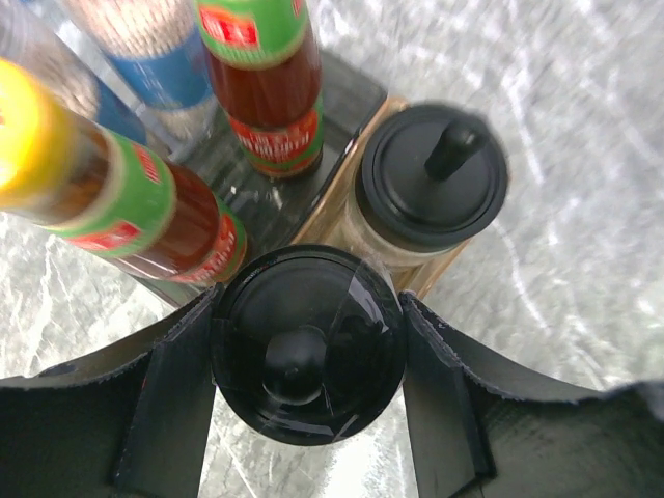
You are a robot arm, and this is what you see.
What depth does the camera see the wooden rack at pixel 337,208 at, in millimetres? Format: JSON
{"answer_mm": 258}
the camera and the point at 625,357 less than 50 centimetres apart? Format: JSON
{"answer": true}
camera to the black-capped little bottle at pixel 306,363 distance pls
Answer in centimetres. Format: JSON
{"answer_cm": 10.8}
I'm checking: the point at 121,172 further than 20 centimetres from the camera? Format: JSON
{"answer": false}
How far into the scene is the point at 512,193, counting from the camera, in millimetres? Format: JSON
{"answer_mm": 282}
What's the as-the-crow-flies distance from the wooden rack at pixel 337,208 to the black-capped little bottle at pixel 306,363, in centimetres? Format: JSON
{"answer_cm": 16.2}
